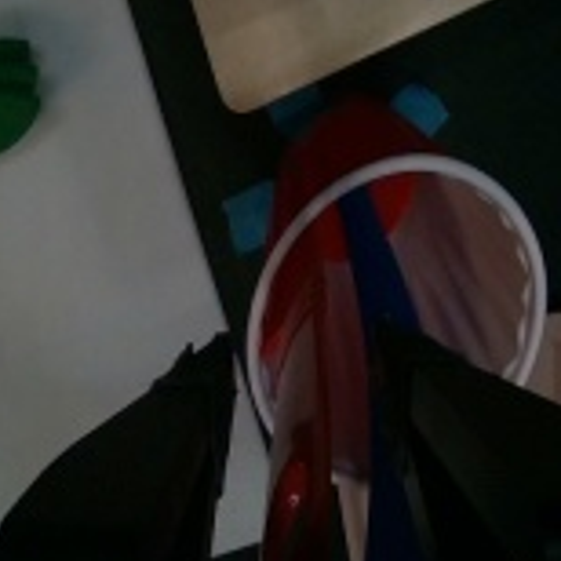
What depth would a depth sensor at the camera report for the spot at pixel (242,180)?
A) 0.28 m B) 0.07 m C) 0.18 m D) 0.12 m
A
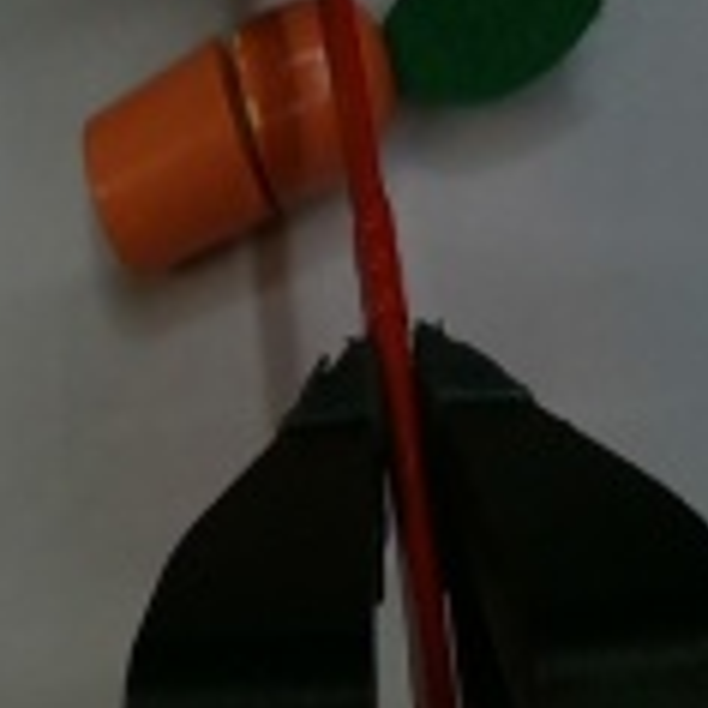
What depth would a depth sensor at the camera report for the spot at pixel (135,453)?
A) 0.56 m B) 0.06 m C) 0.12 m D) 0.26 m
D
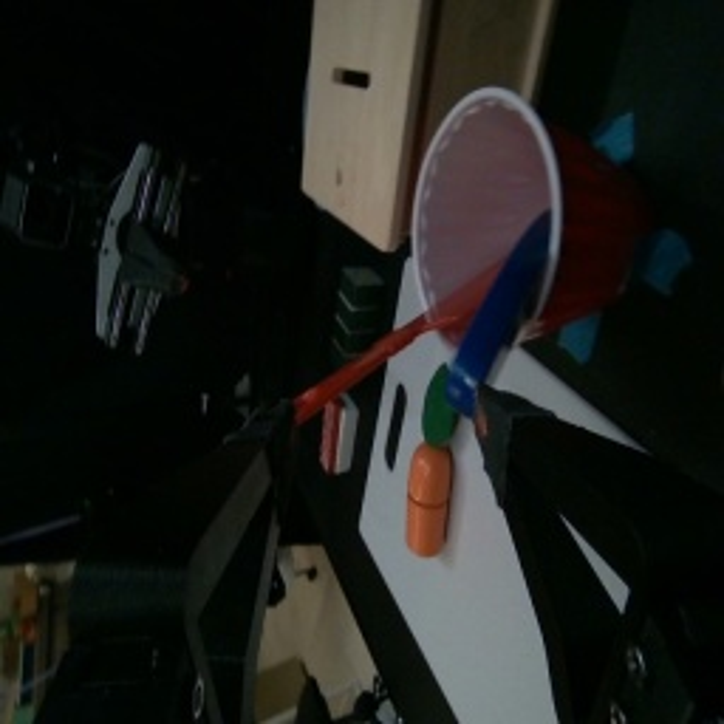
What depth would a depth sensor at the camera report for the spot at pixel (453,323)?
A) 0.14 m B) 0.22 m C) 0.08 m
B
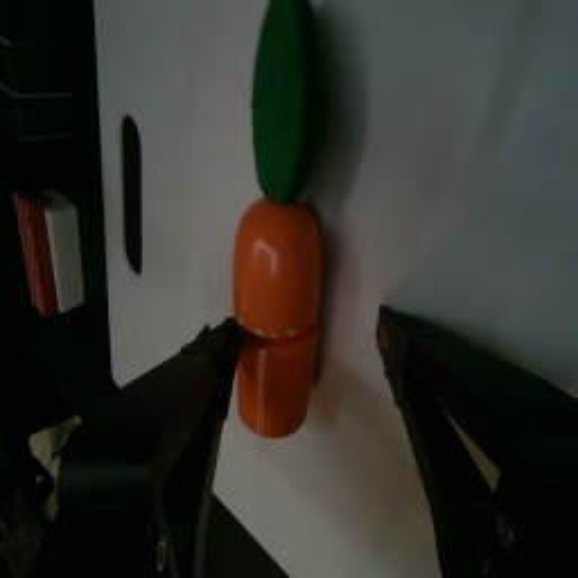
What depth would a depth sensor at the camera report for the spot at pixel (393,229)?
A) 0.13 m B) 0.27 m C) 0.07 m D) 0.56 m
A
